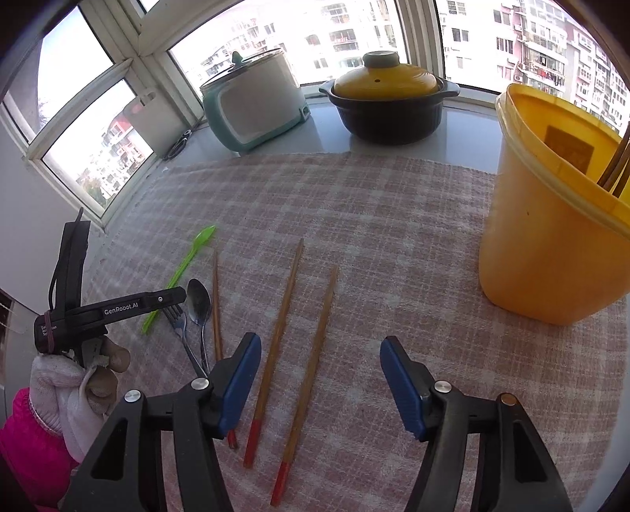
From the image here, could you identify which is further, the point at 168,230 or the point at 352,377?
the point at 168,230

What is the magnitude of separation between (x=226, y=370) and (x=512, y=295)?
0.585 ft

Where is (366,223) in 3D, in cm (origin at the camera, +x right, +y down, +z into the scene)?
(4.8, -5.0, 23.2)

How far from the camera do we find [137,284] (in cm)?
31.0

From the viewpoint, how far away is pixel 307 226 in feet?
0.83

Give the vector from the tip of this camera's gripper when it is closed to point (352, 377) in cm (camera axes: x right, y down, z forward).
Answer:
(2.6, 4.1, 4.0)

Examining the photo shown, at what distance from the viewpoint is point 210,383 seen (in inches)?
2.80

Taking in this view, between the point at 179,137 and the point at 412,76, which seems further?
the point at 179,137

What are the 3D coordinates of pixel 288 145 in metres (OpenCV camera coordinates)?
(-0.048, -0.210, 0.355)

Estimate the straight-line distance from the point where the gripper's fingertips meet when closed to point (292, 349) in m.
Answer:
0.07

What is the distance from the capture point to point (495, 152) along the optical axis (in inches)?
9.10

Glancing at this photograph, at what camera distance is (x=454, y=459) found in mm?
42

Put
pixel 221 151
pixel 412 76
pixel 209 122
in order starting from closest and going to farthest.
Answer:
pixel 412 76 < pixel 209 122 < pixel 221 151

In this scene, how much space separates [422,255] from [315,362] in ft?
0.42

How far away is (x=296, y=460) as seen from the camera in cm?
14.7

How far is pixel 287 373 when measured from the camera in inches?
7.30

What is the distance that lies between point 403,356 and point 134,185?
79.7 cm

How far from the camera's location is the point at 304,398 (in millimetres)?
170

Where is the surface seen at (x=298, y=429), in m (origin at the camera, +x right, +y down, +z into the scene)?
(-0.015, 0.120, 0.158)

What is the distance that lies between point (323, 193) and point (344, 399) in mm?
214

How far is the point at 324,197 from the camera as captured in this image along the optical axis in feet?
0.87

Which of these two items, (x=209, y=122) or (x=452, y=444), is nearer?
(x=452, y=444)

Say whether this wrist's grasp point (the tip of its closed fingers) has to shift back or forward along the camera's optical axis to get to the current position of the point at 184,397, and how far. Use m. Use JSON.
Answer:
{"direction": "back", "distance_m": 0.066}

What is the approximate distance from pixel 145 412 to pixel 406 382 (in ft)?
0.31

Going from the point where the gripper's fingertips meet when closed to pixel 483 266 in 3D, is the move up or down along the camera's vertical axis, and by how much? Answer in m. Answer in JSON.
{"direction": "up", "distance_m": 0.043}

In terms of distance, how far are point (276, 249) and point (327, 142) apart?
195 millimetres

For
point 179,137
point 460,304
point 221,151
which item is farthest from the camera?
point 179,137
